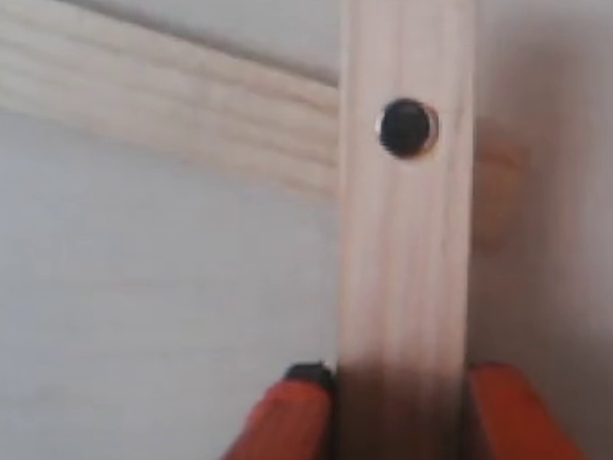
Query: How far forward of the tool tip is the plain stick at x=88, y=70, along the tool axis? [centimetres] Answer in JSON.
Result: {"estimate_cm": 2.7}
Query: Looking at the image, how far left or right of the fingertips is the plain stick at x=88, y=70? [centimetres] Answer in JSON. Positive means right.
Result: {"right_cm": -4.6}
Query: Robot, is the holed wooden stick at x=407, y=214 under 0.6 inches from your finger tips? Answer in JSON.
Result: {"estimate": false}
